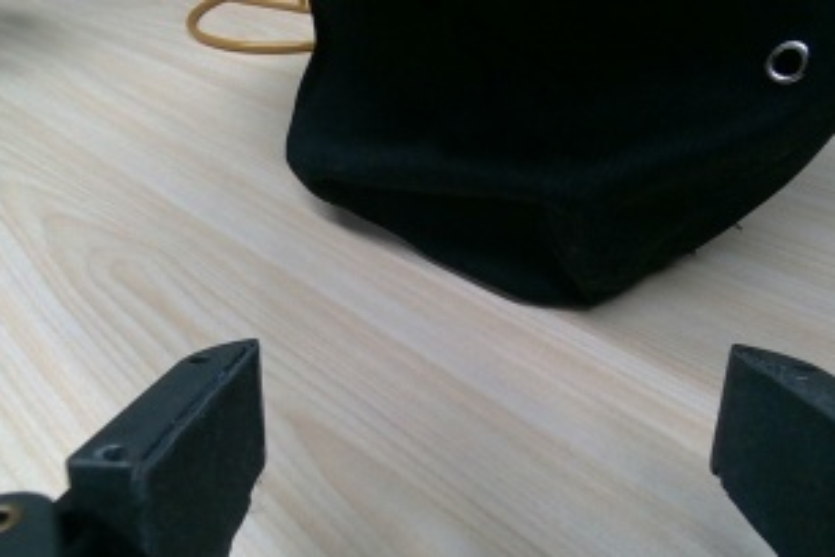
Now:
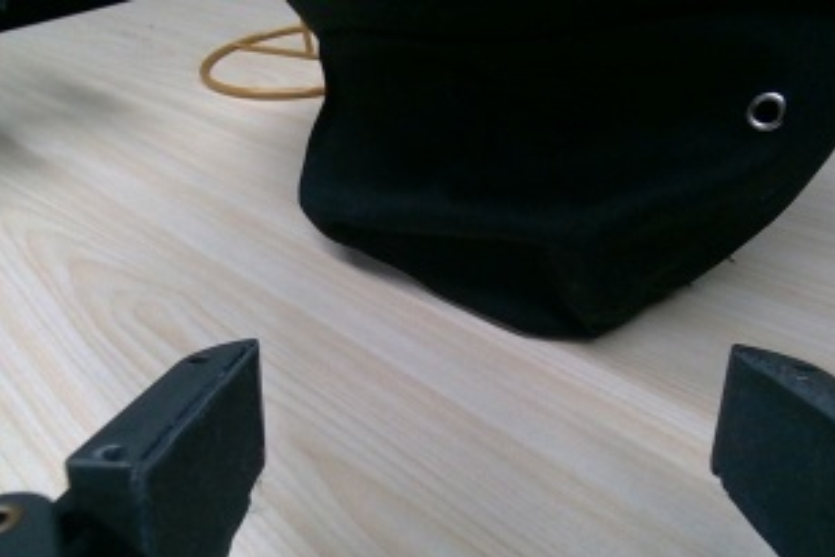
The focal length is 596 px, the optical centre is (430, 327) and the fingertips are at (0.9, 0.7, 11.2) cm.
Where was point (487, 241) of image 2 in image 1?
[481, 201]
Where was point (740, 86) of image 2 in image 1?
[762, 33]
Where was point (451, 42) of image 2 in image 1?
out of view
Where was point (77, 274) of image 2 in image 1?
[52, 229]
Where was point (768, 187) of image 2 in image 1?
[783, 146]
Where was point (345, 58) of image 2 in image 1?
[336, 5]
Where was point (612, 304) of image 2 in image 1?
[612, 270]
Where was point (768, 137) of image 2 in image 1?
[787, 91]
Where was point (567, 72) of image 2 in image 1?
[573, 16]
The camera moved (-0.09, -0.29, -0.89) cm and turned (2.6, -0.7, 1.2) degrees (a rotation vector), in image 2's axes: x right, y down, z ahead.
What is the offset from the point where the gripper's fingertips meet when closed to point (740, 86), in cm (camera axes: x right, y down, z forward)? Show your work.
In image 1: (762, 33)
Lens distortion: small
With the camera's turn undone = (762, 33) rotated by (-2.6, 0.7, -1.2) degrees = (759, 57)
Parallax in y = 57 - 86 = -29 px
Pixels from centre = 57 - 327 = -270 px
Depth = (focal length * move down - pixels from centre * move ahead) / parallax = (596 * (-0.29) - (-270) * (-0.89)) / (-29) = (-172.84 - 240.3) / (-29) = -413.14 / (-29) = 14.2 cm
Right of the camera = (x - centre x) * depth / focal length = (740 - 430) * 14.2 / 596 = 7.4 cm
Down from the camera = (y - centre y) * depth / focal length = (86 - 327) * 14.2 / 596 = -5.7 cm
From the fingertips = (right, down, depth) - fingertips = (7.4, -5.7, 14.2) - (0.9, 0.7, 11.2) = (6.5, -6.4, 3.0) cm
Between the fingers? no
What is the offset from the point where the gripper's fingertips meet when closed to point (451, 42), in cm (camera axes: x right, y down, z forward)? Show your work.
In image 1: out of view, so can't triangulate
Depth by eye: about 15.6 cm
Right of the camera = (x - centre x) * depth / focal length = (451 - 430) * 15.6 / 596 = 0.5 cm
Down from the camera = (y - centre y) * depth / focal length = (42 - 327) * 15.6 / 596 = -7.5 cm
From the fingertips = (right, down, depth) - fingertips = (0.5, -7.5, 15.6) - (0.9, 0.7, 11.2) = (-0.4, -8.2, 4.4) cm
Between the fingers? no
